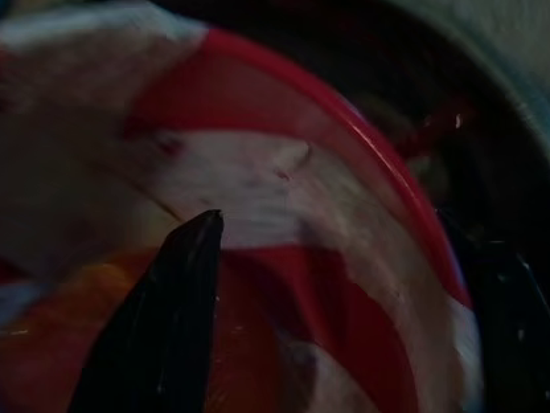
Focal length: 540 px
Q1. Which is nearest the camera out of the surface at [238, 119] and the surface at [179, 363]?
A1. The surface at [179, 363] is nearer the lens.

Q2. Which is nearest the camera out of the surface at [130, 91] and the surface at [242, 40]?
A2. The surface at [242, 40] is nearer the lens.

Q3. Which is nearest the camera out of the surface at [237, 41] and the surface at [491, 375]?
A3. The surface at [491, 375] is nearer the lens.

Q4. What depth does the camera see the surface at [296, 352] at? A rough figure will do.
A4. I'd estimate 0.17 m.

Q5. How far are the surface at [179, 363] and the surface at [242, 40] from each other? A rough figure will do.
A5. Approximately 0.06 m.

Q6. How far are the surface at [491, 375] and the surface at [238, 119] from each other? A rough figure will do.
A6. Estimated: 0.08 m.

